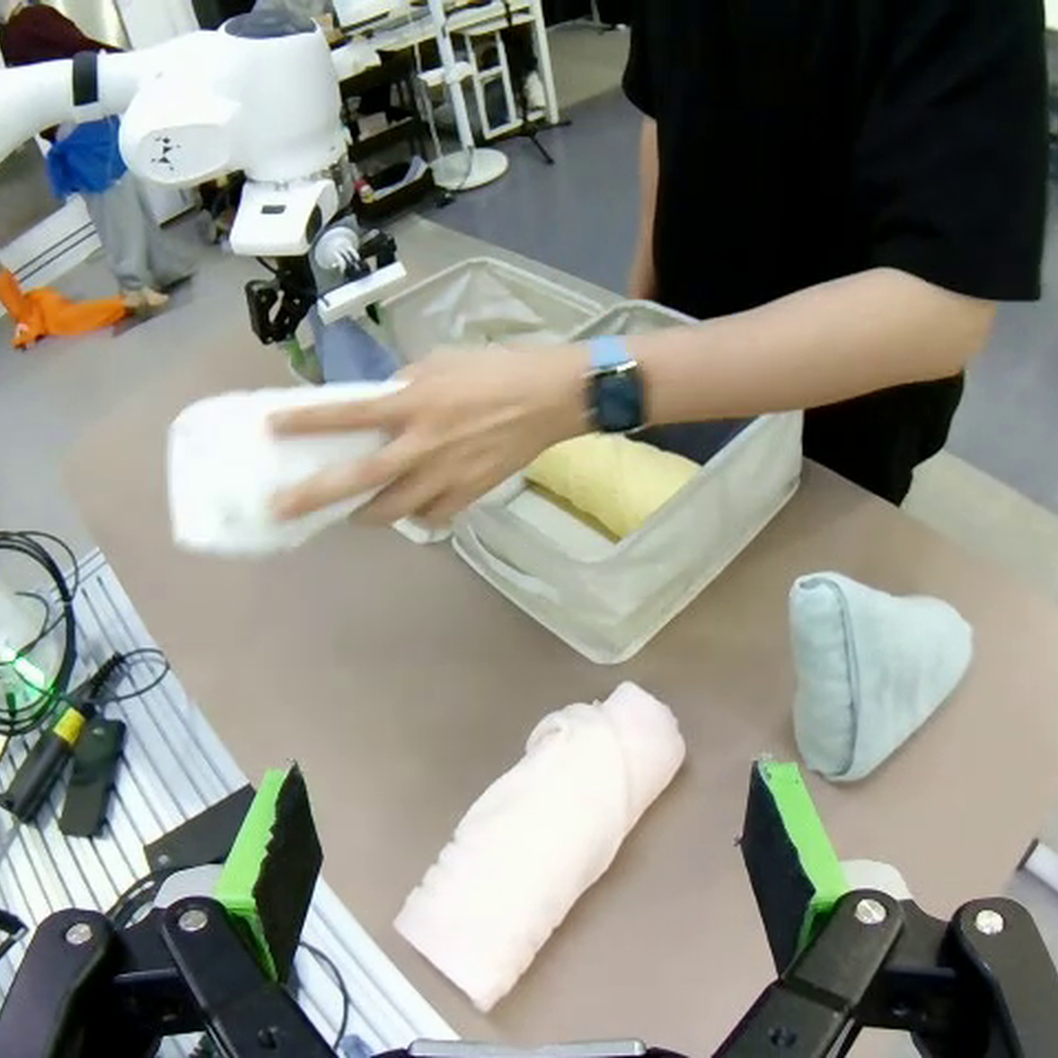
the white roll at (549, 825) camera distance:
50.2 cm
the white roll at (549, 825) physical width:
9.6 cm
